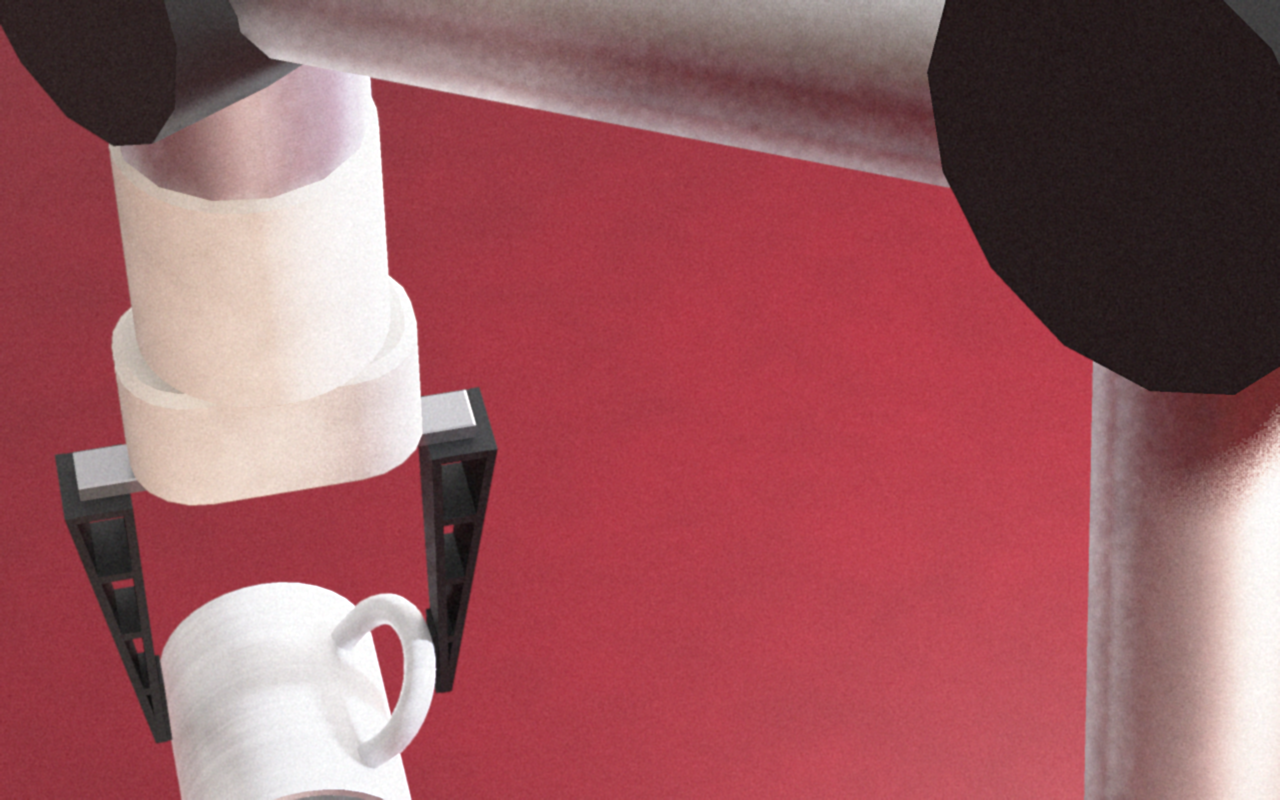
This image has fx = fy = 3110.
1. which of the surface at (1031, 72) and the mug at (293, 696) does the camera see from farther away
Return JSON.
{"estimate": "mug at (293, 696)"}
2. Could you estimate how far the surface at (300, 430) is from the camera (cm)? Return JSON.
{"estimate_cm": 91.5}
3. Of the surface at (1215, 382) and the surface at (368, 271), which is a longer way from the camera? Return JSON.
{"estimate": "surface at (368, 271)"}
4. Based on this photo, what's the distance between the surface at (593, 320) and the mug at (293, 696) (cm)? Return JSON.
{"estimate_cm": 79.4}
